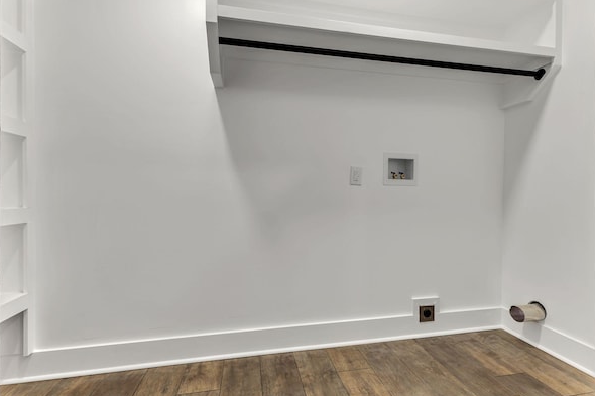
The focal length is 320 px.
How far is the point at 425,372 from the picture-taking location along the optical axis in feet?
4.75

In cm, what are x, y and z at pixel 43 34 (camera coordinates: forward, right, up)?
(143, -111, 71)

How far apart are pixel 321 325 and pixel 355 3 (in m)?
1.65

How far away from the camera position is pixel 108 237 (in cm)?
151

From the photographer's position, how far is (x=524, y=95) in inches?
68.3

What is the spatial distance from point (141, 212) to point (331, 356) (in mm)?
1145

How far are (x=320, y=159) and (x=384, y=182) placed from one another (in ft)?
1.25

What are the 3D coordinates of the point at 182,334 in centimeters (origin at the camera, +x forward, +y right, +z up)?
(157, -55, -65)

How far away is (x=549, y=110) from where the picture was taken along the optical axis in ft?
5.37

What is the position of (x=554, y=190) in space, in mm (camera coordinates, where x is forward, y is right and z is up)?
(1606, 1287, 36)

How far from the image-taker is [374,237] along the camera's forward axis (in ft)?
5.78

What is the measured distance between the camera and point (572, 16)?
1.52 m

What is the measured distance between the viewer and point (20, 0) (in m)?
1.36

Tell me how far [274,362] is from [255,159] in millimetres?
982

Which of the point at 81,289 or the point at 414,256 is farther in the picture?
the point at 414,256

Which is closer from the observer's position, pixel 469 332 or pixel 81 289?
pixel 81 289

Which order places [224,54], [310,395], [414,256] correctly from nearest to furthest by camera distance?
1. [310,395]
2. [224,54]
3. [414,256]

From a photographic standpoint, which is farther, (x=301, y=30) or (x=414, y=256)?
(x=414, y=256)

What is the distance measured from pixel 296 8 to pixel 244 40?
1.45 feet

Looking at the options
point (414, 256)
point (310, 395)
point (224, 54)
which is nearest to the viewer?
point (310, 395)

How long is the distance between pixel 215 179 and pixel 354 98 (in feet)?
2.76

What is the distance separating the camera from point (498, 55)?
161cm

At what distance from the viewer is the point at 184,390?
1335mm
